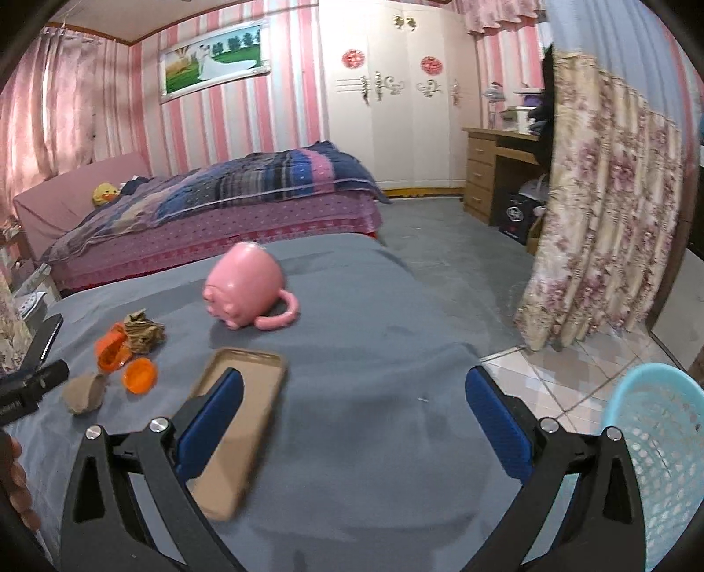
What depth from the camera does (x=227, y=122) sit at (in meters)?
2.338

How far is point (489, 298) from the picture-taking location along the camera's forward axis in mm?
1097

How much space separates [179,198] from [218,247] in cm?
32.2

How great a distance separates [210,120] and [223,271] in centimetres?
309.0

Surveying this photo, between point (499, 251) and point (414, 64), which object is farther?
point (414, 64)

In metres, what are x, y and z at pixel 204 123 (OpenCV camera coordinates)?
(-1.648, -1.839, 2.268)

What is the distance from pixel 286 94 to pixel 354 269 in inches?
115.32

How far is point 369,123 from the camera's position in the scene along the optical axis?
83.33 inches

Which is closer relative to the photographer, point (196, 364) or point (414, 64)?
point (196, 364)

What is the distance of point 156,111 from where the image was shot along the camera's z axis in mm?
1999

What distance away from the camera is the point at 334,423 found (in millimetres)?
175

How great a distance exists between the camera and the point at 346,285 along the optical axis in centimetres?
32.1

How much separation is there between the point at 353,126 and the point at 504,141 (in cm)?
130.1

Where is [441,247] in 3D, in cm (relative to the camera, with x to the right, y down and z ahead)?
(53.5, -25.0, 155.3)

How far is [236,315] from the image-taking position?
0.815ft

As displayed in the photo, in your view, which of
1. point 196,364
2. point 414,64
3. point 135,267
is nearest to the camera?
point 196,364

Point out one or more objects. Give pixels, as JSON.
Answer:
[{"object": "floral curtain", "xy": [603, 211]}, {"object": "light blue trash basket", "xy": [660, 445]}]

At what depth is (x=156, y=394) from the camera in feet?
0.625
